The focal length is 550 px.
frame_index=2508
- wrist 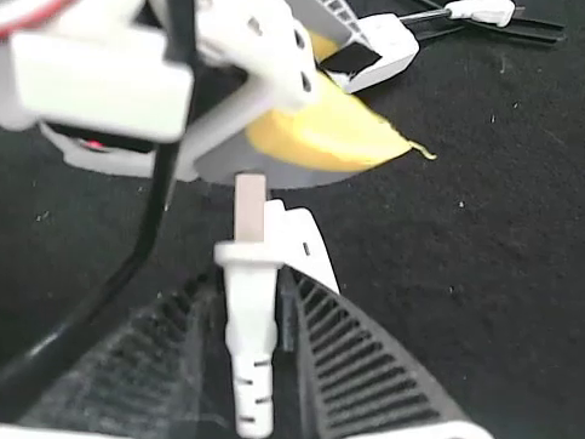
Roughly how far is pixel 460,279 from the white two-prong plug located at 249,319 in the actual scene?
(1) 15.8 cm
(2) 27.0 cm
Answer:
1
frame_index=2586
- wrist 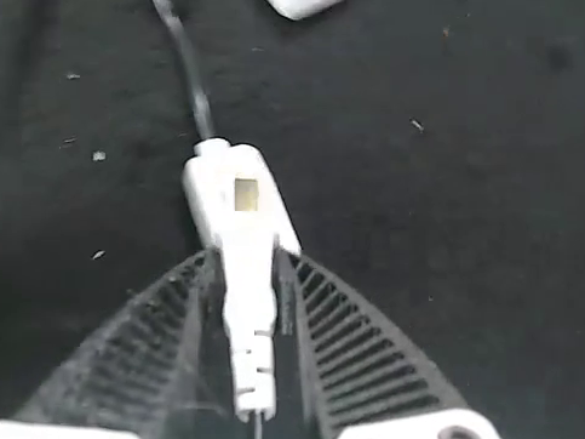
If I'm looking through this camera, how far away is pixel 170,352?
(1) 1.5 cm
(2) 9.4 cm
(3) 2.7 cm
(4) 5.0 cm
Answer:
2
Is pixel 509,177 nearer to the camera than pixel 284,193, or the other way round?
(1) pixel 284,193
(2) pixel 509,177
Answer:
1
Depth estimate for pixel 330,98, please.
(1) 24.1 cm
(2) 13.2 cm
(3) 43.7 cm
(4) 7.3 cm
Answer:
1
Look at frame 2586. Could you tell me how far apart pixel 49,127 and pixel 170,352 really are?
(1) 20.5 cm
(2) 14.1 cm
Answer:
2
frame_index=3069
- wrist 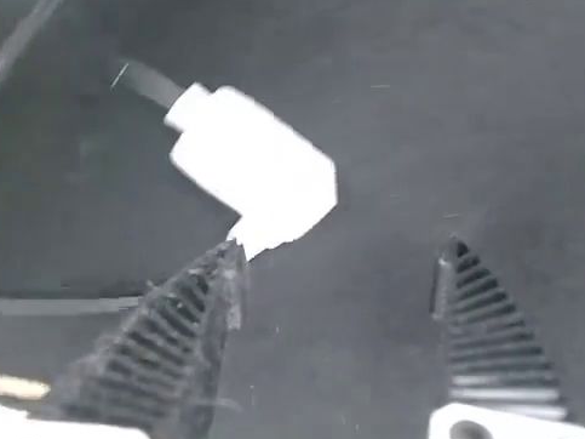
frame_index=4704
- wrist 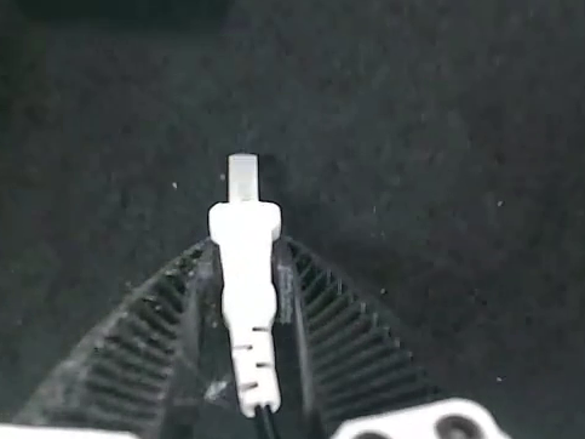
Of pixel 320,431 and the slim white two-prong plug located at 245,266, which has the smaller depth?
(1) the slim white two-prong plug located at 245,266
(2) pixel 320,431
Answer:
2
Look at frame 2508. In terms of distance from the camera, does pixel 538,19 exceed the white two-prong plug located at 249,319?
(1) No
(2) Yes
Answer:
2
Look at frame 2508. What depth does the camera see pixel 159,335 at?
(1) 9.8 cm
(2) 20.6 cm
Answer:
1
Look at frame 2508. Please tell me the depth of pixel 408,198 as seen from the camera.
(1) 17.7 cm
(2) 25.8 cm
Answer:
2
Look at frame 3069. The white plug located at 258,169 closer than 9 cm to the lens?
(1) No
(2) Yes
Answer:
1
